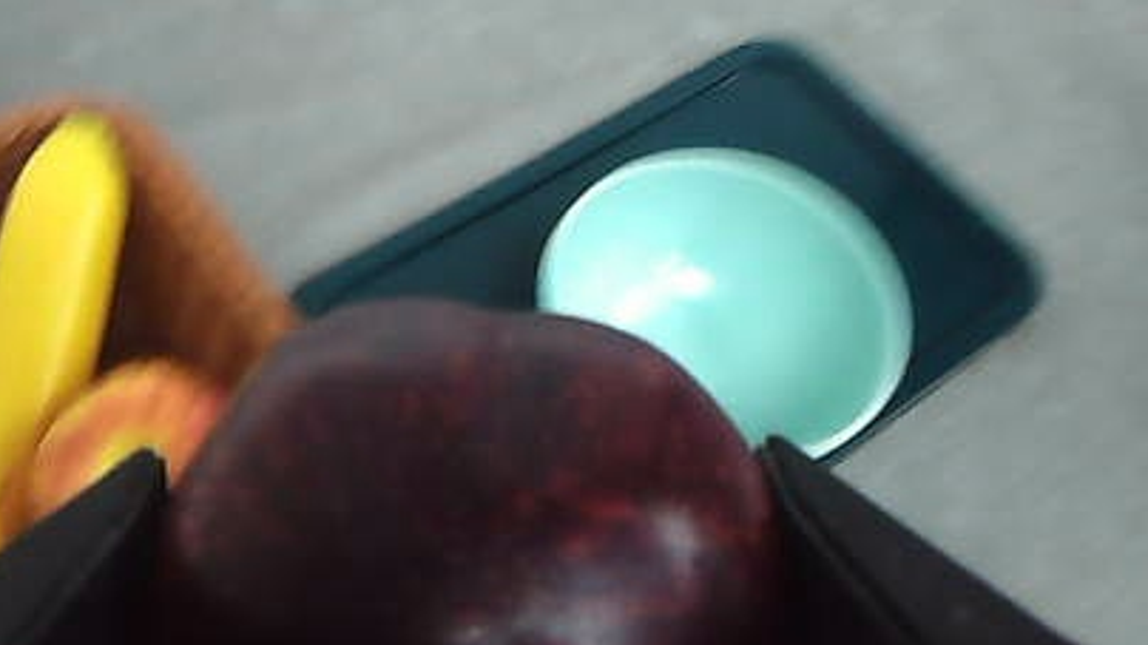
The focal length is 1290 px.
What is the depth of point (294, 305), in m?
0.488
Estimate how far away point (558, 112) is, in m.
0.559
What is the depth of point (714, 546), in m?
0.103
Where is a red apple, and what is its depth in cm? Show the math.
Location: (473, 581)
Endpoints: (157, 576), (780, 576)
Span in pixels = 780 − 157 = 623 px
True span ≈ 5.1 cm
Depth = focal length × true span / span in pixels = 1290 × 5.1 / 623 = 10.6 cm
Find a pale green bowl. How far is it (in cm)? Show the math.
Location: (711, 254)
Endpoints: (593, 188), (896, 380)
Span in pixels = √((896 − 593)² + (380 − 188)²) = 359 px
True span ≈ 12.6 cm
Depth = focal length × true span / span in pixels = 1290 × 12.6 / 359 = 45.3 cm
